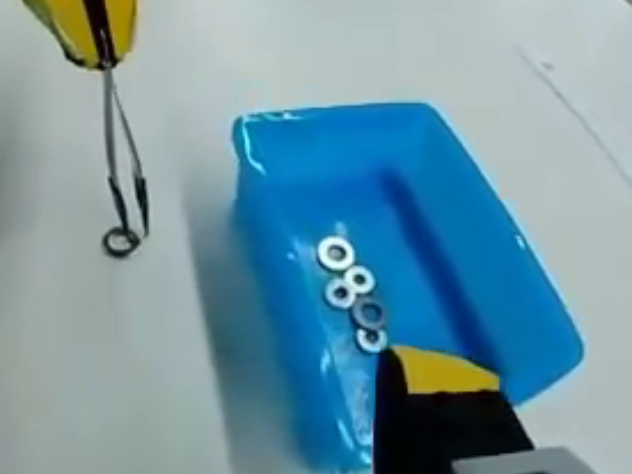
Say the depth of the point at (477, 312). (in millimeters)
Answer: approximately 246 millimeters
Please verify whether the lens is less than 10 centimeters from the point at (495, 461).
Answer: yes
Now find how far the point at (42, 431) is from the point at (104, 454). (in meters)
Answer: approximately 0.027 meters
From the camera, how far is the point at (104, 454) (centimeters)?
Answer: approximately 16.8 centimeters
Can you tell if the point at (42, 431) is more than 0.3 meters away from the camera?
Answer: no
